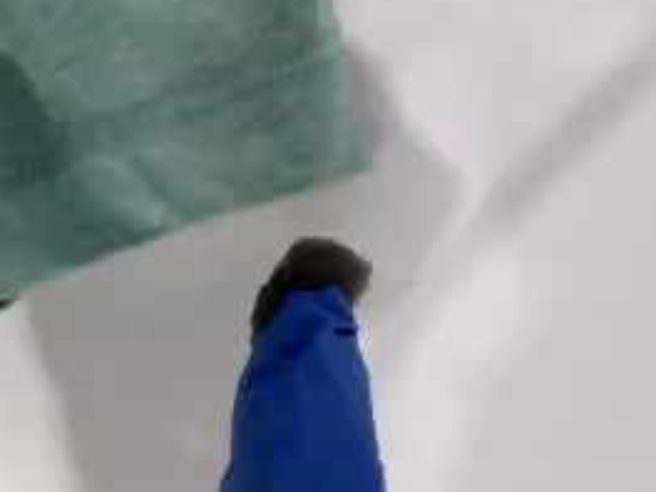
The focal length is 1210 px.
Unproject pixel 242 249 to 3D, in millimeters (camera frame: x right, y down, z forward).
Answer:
(-17, 1, 238)

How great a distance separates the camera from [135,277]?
0.244 metres

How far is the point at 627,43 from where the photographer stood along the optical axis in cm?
21.5

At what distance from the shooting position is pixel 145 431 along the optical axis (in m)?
0.253

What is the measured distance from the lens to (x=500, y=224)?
0.228m

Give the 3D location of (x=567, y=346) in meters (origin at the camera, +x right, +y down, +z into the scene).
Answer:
(0.045, 0.019, 0.233)

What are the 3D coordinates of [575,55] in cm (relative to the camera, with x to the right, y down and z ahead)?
(4.2, -3.2, 21.7)

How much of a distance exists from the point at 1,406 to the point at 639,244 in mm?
136

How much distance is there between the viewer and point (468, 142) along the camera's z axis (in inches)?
8.89

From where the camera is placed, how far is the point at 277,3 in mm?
215

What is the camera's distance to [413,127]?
0.744ft

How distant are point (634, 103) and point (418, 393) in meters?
0.068

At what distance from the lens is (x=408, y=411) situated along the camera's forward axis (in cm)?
24.2

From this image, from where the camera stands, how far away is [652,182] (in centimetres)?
22.1
